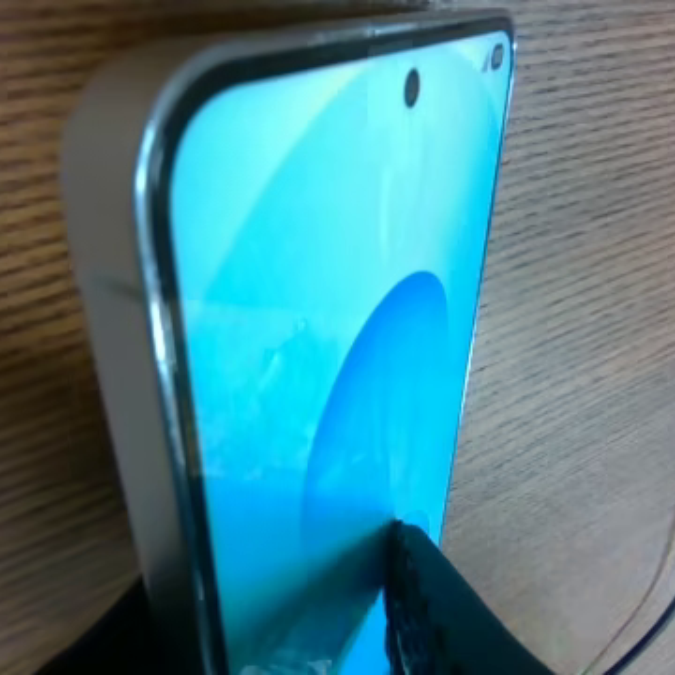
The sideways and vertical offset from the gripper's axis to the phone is 1 mm to the left and 64 mm up.
